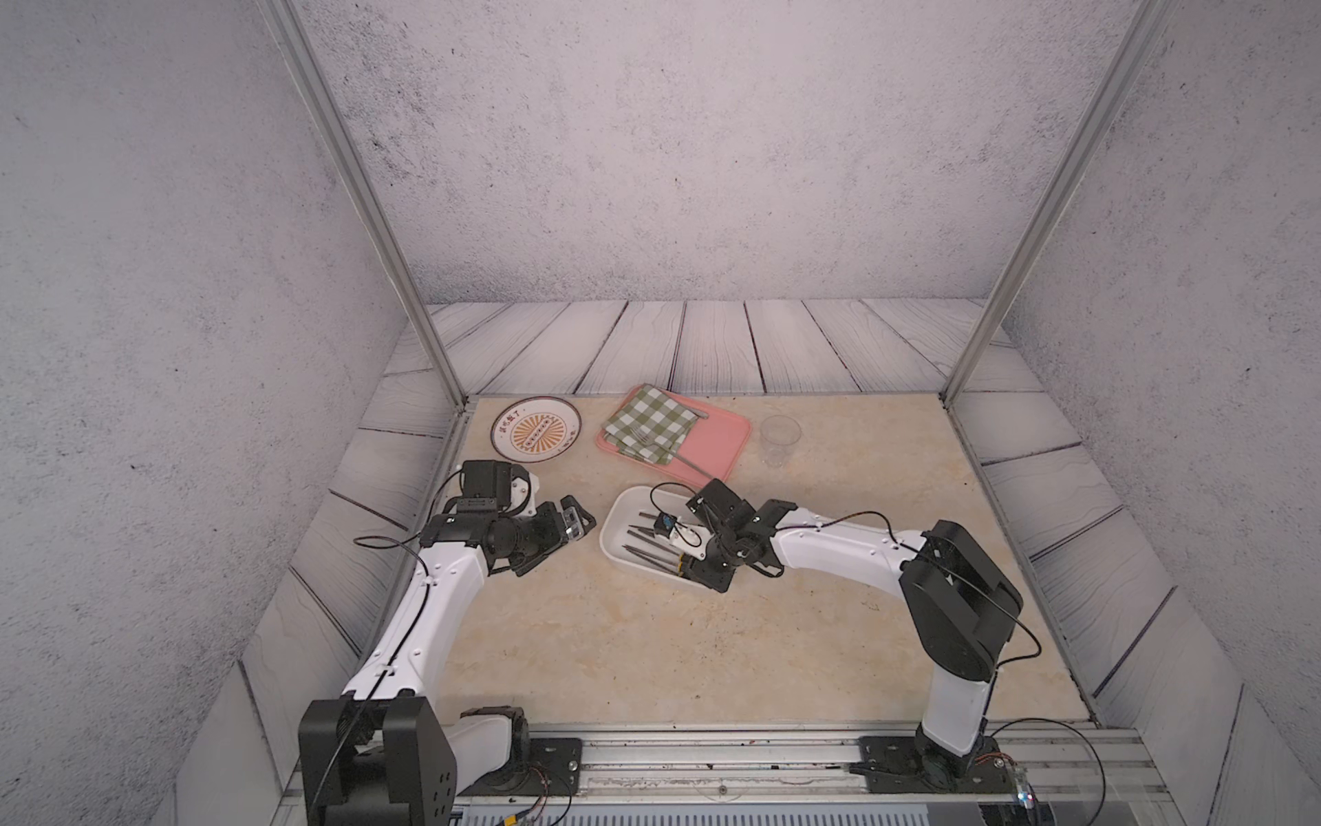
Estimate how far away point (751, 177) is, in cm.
89.8
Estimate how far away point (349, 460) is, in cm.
84.9
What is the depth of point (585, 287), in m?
1.056
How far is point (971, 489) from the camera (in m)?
1.069
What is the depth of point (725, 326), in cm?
113.1
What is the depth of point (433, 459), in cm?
117.2
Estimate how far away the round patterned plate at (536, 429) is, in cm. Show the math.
Endpoints: (491, 429), (581, 429)
Actual size ≈ 20.2 cm
Size in pixels = 581 - 491 = 90 px
Focal length ≈ 520 px
Depth = focal length * actual size / size in pixels = 520 * 20.2 / 90 = 116.7 cm
